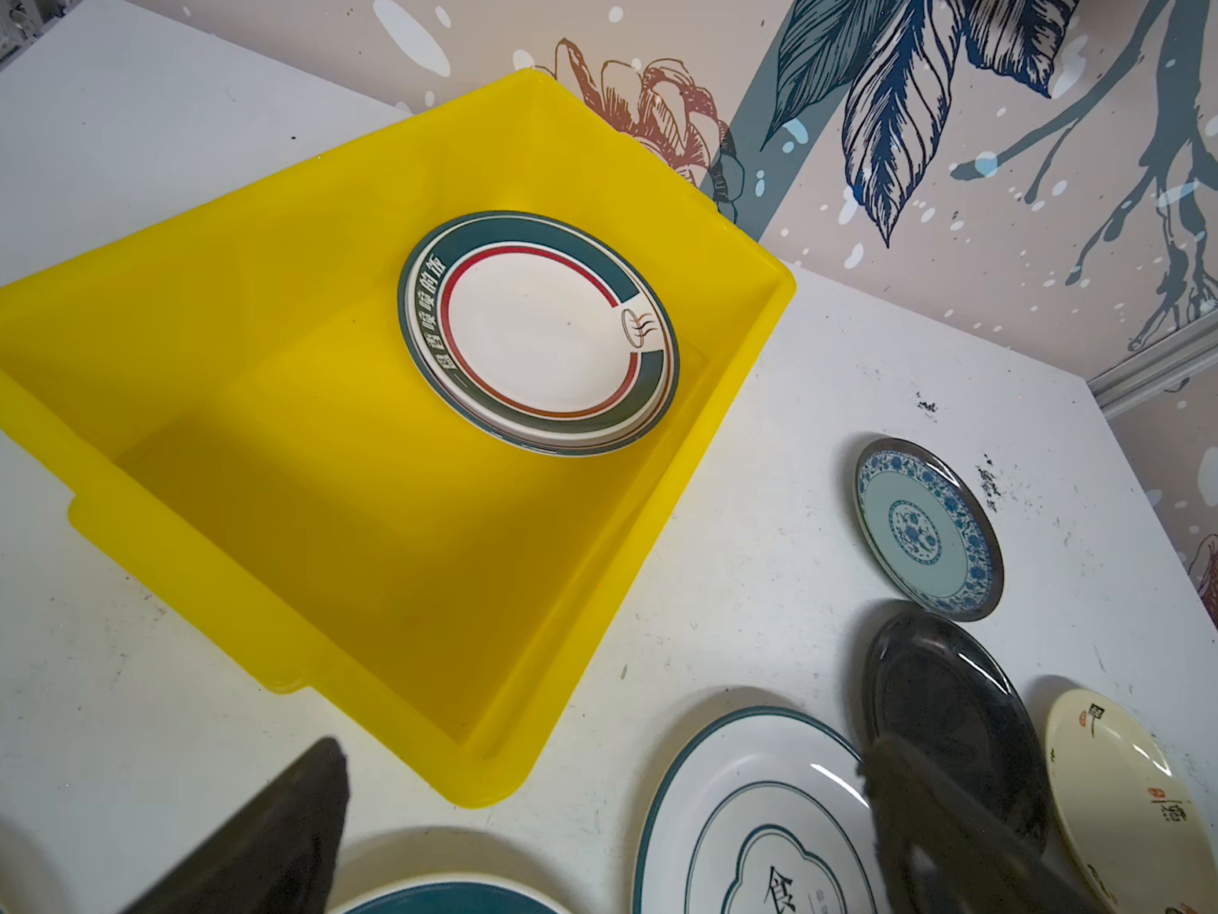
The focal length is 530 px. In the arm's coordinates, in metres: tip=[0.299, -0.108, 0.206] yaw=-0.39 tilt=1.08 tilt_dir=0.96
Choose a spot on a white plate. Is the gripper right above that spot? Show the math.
White plate: at (756, 846)
Going straight down, the gripper lands at: (488, 789)
Gap right in the picture ≈ 0.164 m
Gap up in the picture ≈ -0.019 m
Picture right, in the arm's axes = (cos(yaw), sin(yaw)) = (cos(-0.39), sin(-0.39)) = (0.925, -0.380)
Picture up, in the arm's axes = (-sin(yaw), cos(yaw)) = (0.380, 0.925)
Move = gap right × picture right + gap up × picture up = 0.164 × (0.925, -0.380) + (-0.019) × (0.380, 0.925) = (0.144, -0.080) m
Goal = tip + move = (0.299, -0.108) + (0.144, -0.080) = (0.443, -0.188) m
Distance to move = √(0.144² + (-0.080)²) = 0.165 m
Lined up (within 0.02 m)? 0.165 ≥ 0.02, so no
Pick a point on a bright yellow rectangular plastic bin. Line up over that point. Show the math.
Bright yellow rectangular plastic bin: at (406, 564)
Going straight down, the gripper lands at: (488, 789)
Gap right in the picture ≈ -0.037 m
Gap up in the picture ≈ 0.101 m
Picture right, in the arm's axes = (cos(yaw), sin(yaw)) = (cos(-0.39), sin(-0.39)) = (0.925, -0.380)
Picture up, in the arm's axes = (-sin(yaw), cos(yaw)) = (0.380, 0.925)
Move = gap right × picture right + gap up × picture up = -0.037 × (0.925, -0.380) + 0.101 × (0.380, 0.925) = (0.004, 0.107) m
Goal = tip + move = (0.299, -0.108) + (0.004, 0.107) = (0.303, -0.001) m
Distance to move = √(0.004² + 0.107²) = 0.107 m
Lined up to begin with (within 0.02 m)? 0.107 ≥ 0.02, so no
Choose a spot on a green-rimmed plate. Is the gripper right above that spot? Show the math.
Green-rimmed plate: at (537, 325)
Going straight down, the gripper lands at: (488, 789)
Gap right in the picture ≈ 0.019 m
Gap up in the picture ≈ 0.272 m
Picture right, in the arm's axes = (cos(yaw), sin(yaw)) = (cos(-0.39), sin(-0.39)) = (0.925, -0.380)
Picture up, in the arm's axes = (-sin(yaw), cos(yaw)) = (0.380, 0.925)
Move = gap right × picture right + gap up × picture up = 0.019 × (0.925, -0.380) + 0.272 × (0.380, 0.925) = (0.121, 0.244) m
Goal = tip + move = (0.299, -0.108) + (0.121, 0.244) = (0.420, 0.136) m
Distance to move = √(0.121² + 0.244²) = 0.272 m
Lined up (within 0.02 m)? 0.272 ≥ 0.02, so no
